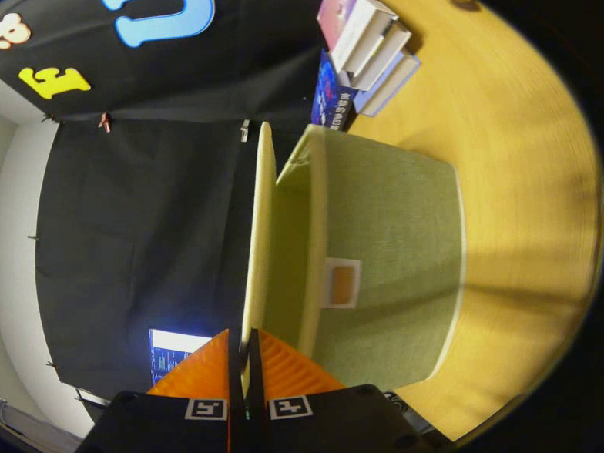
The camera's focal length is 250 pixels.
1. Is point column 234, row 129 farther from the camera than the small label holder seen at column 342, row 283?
yes
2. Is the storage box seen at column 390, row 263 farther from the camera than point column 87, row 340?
no
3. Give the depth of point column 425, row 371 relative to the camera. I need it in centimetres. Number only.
19.5
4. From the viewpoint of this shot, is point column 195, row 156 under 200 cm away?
yes
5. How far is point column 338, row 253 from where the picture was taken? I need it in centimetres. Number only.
18.1
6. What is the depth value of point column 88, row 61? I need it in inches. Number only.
18.9
